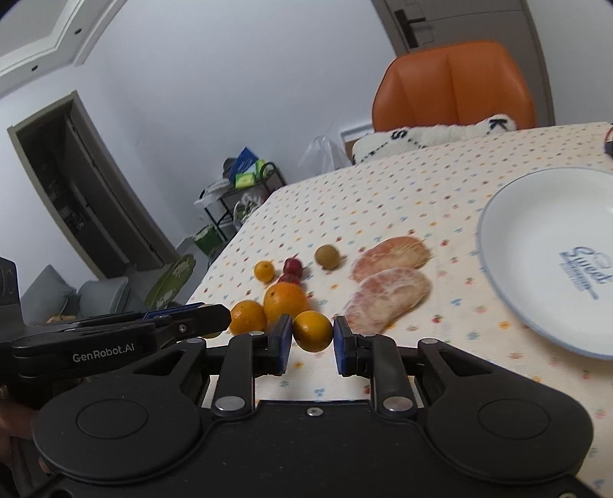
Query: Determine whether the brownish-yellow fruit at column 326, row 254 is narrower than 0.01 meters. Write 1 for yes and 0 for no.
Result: 0
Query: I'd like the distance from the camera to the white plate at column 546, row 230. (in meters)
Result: 0.193 meters
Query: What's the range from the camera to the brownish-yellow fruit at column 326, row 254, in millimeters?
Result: 295 millimeters
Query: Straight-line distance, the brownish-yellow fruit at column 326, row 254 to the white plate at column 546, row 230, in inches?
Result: 8.7 inches
